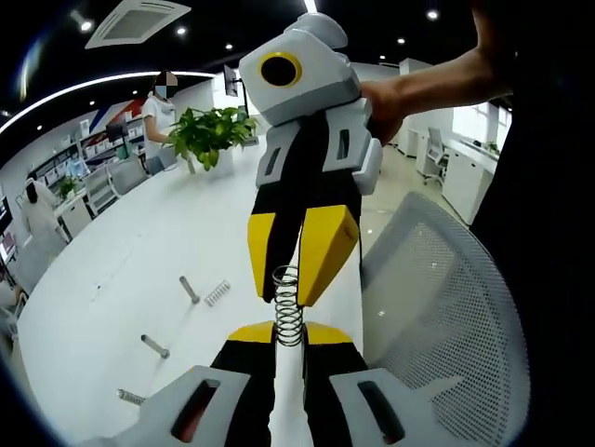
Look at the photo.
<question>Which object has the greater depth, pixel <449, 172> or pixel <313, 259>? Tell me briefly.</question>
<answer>Pixel <449, 172>, I'd say.</answer>
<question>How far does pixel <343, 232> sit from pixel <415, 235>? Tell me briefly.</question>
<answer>roughly 22.8 cm</answer>
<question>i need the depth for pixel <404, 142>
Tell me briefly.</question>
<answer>374.7 cm.</answer>
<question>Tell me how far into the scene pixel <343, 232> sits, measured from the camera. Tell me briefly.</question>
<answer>Depth: 8.5 cm.</answer>
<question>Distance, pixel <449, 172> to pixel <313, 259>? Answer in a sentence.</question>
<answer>That's roughly 279.2 cm.</answer>
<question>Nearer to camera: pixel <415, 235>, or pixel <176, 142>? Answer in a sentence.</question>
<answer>Pixel <415, 235> is closer.</answer>
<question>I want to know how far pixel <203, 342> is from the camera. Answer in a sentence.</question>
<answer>The depth is 23.3 cm.</answer>
